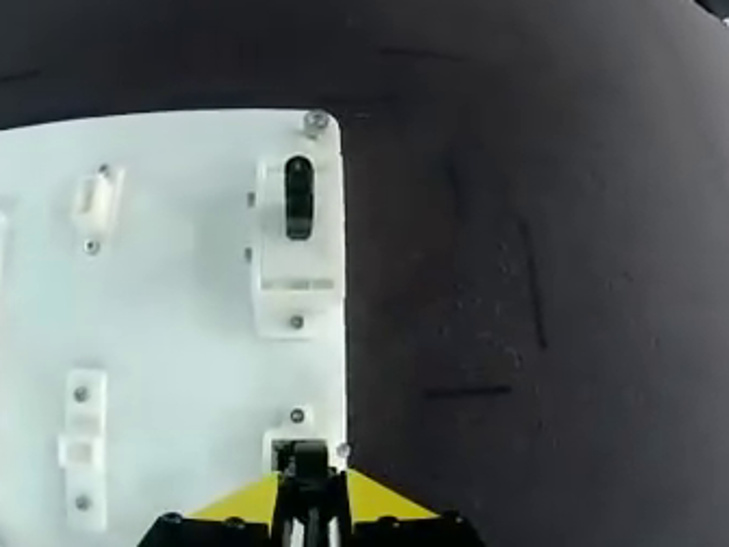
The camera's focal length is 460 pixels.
Say the depth of pixel [484, 133]. No need to be exact.
The camera's distance to pixel [484, 133] comes out to 0.20 metres.

How far off is the black-slotted block at [296, 218] from whoever took this picture? No need to be exact.
In camera coordinates, the black-slotted block at [296, 218] has a depth of 0.13 metres.

what is distance between pixel [85, 222] and the black-slotted block at [296, 218]
No need to be exact.
The vector from pixel [85, 222] to the black-slotted block at [296, 218] has a length of 0.08 metres.

